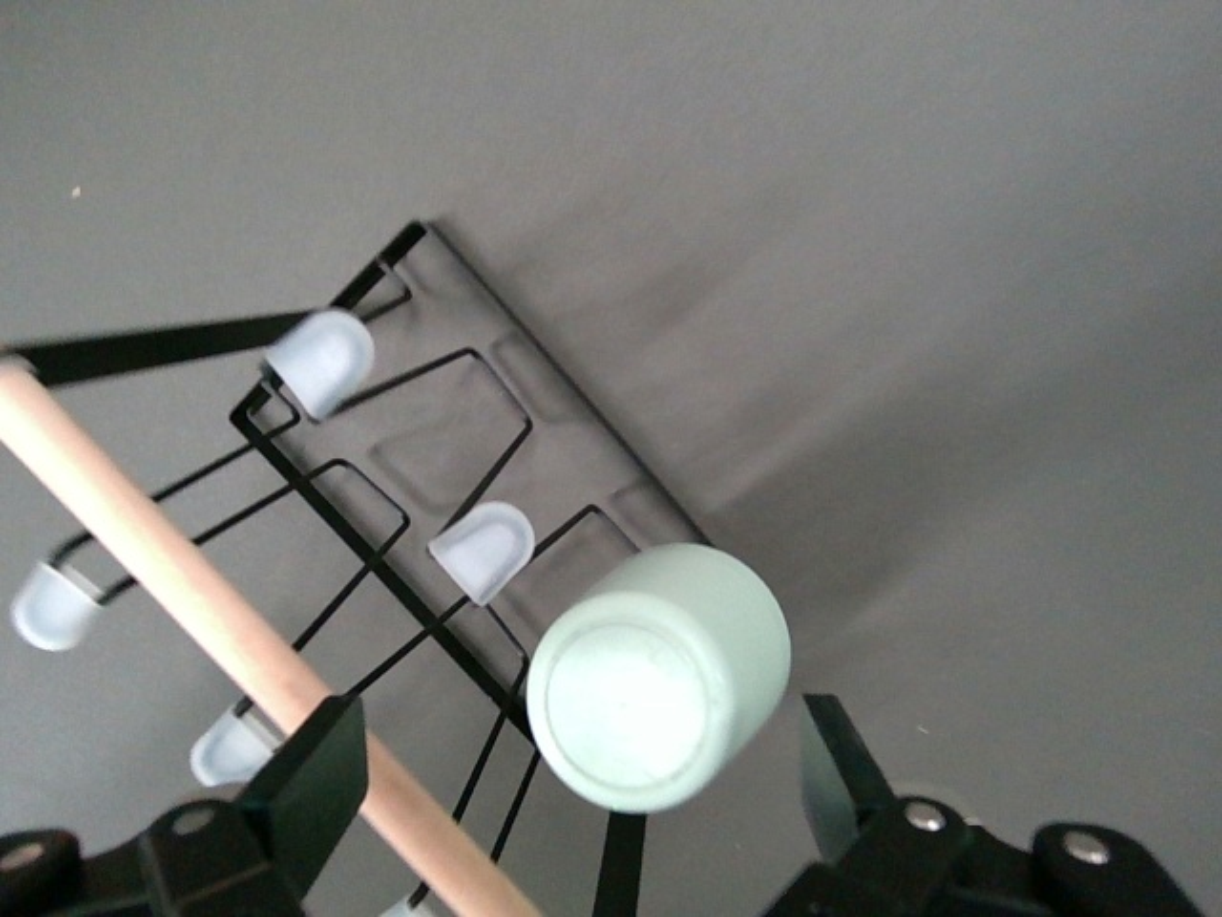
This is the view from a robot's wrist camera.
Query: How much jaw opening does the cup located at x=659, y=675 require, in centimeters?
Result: 5.7 cm.
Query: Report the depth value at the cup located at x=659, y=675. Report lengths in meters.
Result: 0.186 m.
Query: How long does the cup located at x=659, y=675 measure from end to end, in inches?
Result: 3.3 in.
